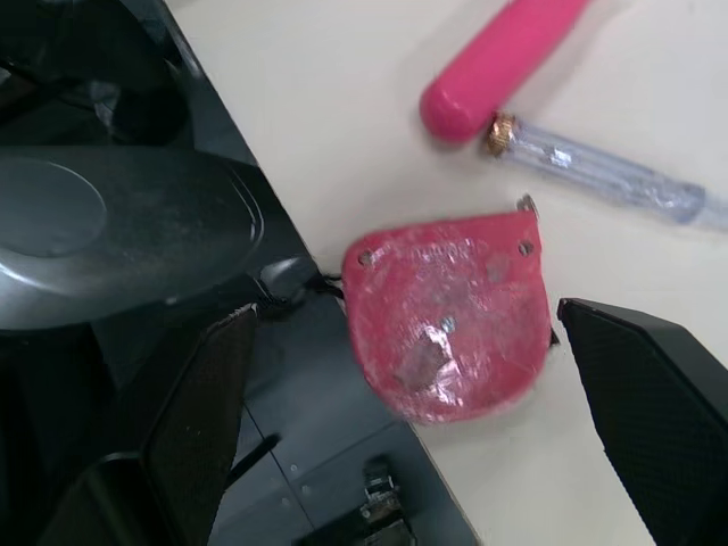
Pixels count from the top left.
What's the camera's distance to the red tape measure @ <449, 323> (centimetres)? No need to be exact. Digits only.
12

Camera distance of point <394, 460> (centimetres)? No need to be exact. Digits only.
87

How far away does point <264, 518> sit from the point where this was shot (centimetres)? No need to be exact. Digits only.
88

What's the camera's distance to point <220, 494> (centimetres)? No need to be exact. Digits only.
8

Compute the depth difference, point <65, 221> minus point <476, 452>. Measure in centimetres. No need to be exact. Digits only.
7

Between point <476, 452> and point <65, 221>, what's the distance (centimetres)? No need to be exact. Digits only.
20

